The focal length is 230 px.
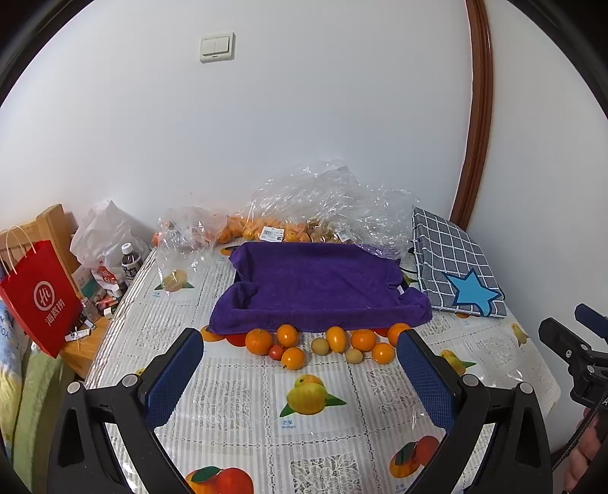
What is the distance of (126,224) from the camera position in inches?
20.29

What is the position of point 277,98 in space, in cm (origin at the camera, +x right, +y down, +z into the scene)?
(-5.8, -42.4, 49.1)

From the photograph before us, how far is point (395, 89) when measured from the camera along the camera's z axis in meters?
0.48

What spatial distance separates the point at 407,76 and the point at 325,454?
851mm

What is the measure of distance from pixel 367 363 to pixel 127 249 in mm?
592

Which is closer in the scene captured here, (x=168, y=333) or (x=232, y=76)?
(x=168, y=333)

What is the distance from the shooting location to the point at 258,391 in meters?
0.28

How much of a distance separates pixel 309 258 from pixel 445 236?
389 millimetres

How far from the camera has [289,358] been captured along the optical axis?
0.30m

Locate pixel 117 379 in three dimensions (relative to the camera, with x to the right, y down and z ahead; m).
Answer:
(-0.283, 0.179, 0.245)

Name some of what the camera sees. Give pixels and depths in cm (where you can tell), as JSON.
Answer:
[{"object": "red paper bag", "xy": [38, 296]}, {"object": "small red fruit", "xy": [276, 351], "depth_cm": 31.5}, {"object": "bottle", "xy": [130, 262], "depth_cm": 48.3}, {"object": "blue star", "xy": [473, 292], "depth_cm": 42.8}, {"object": "purple towel", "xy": [319, 288], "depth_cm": 45.2}]

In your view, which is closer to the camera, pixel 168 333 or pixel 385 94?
pixel 168 333

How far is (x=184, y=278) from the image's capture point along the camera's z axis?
1.480 feet

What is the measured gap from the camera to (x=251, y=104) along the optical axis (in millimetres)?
491

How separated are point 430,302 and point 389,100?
0.55 m

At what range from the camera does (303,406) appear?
0.861 feet

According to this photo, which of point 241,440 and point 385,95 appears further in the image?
point 385,95

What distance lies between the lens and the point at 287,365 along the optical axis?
30.1 cm
